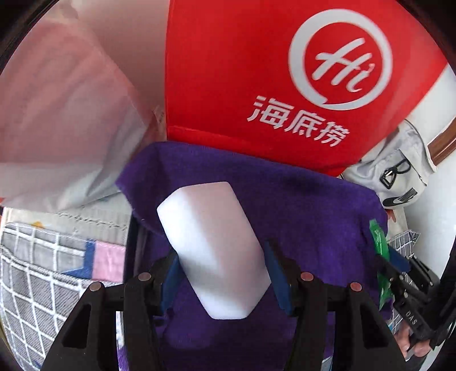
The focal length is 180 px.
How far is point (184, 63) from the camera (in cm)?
8.4
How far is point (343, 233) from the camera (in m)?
0.200
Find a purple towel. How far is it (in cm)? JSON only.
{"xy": [299, 200], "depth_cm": 19.3}
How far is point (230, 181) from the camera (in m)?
0.169
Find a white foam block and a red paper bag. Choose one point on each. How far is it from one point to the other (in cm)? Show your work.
White foam block: at (211, 245), depth ≈ 9.7 cm
Red paper bag: at (256, 71), depth ≈ 8.8 cm
Difference in the image plane ≈ 11.0 cm
Depth difference = 9.7 - 8.8 = 0.9 cm
Distance = sqrt(difference in the image plane^2 + depth difference^2) = sqrt(11.0^2 + 0.9^2) = 11.0 cm
